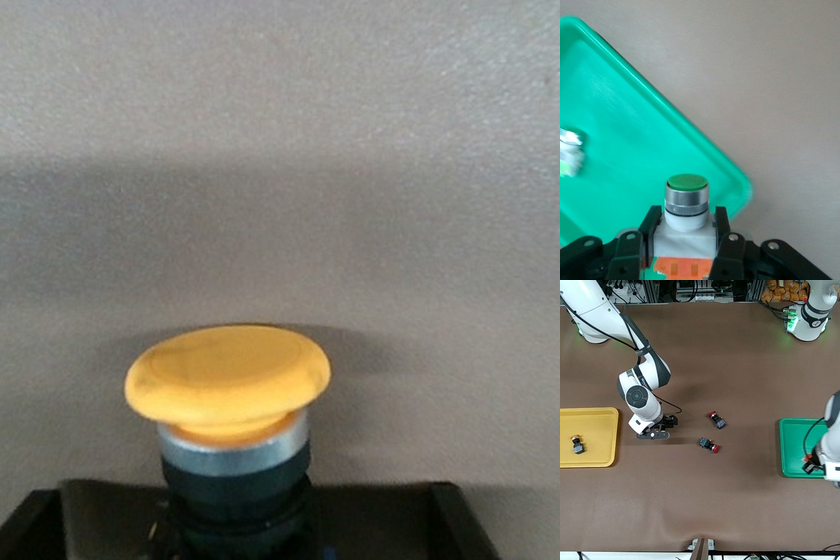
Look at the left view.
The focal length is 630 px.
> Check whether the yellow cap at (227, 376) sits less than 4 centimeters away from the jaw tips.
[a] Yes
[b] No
b
